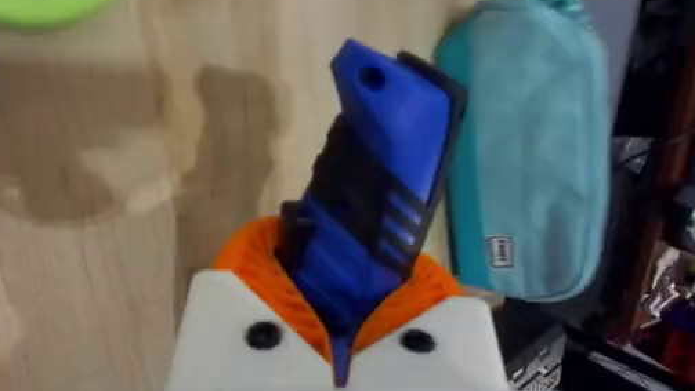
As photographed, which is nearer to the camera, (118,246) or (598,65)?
(118,246)

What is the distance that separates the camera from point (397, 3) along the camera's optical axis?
340mm

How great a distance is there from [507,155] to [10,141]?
11.89 inches

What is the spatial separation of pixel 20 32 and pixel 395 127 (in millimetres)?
163

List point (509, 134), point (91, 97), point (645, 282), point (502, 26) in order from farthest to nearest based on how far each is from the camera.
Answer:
point (645, 282)
point (509, 134)
point (502, 26)
point (91, 97)

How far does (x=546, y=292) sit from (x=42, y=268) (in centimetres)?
36.1

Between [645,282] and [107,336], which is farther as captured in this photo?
[645,282]

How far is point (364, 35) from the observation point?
0.326m

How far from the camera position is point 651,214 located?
119.8 centimetres

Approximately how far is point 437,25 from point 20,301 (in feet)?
1.024

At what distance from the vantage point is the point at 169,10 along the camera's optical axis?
23.9cm

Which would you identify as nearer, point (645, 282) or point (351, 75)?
point (351, 75)

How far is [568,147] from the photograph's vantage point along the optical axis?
35.1cm

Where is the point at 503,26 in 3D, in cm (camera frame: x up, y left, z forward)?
(10.9, -10.0, 33.2)

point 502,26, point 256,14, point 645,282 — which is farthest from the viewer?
point 645,282

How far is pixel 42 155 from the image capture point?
21.4 cm

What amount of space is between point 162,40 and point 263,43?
5.8cm

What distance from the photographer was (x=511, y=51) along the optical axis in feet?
1.098

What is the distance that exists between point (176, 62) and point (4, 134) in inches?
3.23

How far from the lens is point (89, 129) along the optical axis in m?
0.225

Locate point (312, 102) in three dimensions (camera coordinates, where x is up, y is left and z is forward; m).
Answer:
(0.057, 0.021, 0.310)

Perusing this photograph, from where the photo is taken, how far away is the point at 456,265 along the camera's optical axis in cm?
44.9

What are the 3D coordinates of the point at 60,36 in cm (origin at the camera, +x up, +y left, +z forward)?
(6.7, 12.2, 21.0)
